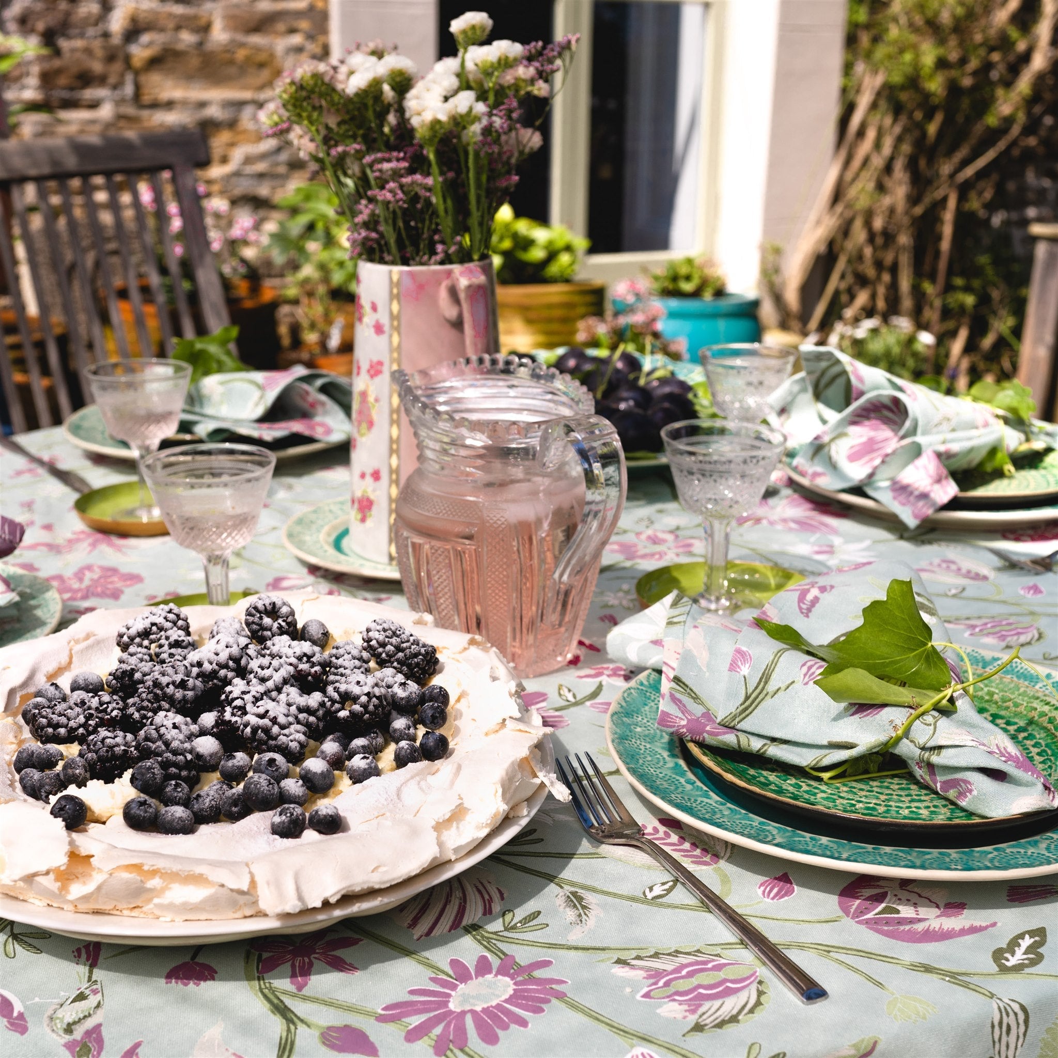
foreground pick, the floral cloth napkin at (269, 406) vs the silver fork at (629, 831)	The silver fork.
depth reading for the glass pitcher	42 in.
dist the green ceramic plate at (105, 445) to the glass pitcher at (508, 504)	24 in.
